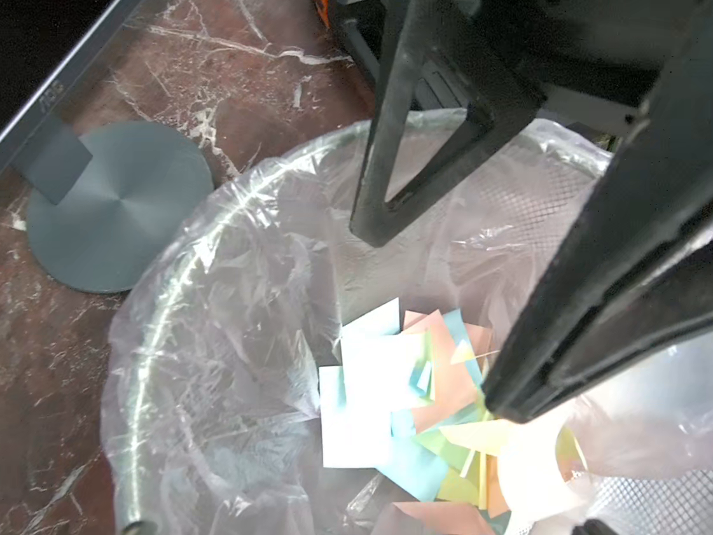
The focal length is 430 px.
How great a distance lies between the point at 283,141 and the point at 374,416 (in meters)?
0.336

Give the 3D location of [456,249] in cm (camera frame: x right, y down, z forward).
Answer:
(5.8, -0.9, 24.8)

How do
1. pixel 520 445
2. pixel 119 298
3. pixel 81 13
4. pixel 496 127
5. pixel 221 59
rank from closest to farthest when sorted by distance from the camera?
pixel 496 127 < pixel 520 445 < pixel 81 13 < pixel 119 298 < pixel 221 59

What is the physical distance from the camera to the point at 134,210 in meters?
0.472

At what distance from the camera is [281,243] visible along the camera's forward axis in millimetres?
190

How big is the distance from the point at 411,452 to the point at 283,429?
0.330 ft

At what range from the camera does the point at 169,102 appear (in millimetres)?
541

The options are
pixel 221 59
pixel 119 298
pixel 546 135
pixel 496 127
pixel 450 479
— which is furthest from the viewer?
pixel 221 59

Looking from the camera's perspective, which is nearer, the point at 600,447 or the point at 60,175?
the point at 600,447

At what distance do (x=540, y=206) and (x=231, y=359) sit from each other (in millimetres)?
163

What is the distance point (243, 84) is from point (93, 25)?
0.231 metres

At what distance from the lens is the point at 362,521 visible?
0.313 metres

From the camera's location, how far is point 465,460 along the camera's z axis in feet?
0.873

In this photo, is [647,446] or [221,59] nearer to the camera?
[647,446]

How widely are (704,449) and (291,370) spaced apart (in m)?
0.197

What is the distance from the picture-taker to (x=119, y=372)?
0.151 meters

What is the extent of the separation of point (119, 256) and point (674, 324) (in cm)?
48.3

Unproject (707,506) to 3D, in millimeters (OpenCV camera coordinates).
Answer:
(138, 88, 161)

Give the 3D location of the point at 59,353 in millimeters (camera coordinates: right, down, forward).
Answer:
(-295, 81, 427)

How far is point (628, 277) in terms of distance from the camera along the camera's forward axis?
74 mm

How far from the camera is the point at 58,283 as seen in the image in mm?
454

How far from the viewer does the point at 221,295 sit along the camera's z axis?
7.05 inches

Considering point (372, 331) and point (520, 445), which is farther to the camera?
point (372, 331)
